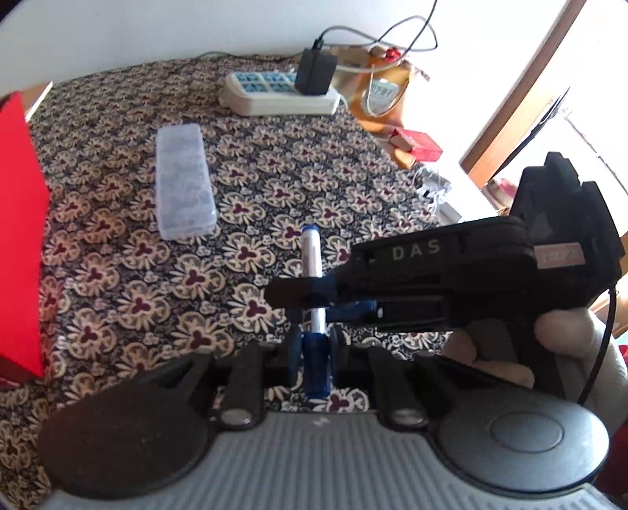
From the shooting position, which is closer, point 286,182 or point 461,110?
point 286,182

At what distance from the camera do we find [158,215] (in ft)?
0.685

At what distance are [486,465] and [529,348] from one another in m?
0.098

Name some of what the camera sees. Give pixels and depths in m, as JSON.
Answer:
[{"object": "patterned bench", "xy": [118, 255], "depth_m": 0.198}]

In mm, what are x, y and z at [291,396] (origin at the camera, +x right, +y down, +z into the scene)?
(-22, 94, 185)

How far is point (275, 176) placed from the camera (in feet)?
0.998

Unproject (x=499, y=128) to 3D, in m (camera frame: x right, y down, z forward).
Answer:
(0.810, -0.602, 1.057)

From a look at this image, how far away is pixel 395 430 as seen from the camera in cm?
5.6

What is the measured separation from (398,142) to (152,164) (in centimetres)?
58.6

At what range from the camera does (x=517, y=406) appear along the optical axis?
54mm

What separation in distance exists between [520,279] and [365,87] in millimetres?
594

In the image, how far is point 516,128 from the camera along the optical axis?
107.8 centimetres

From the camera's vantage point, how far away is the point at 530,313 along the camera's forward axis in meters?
0.110

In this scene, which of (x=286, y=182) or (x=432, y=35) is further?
(x=432, y=35)

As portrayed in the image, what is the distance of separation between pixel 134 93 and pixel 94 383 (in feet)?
1.370

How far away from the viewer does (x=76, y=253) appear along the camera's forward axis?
184 millimetres

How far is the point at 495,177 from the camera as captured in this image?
1.561m

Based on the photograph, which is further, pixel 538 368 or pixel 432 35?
pixel 432 35
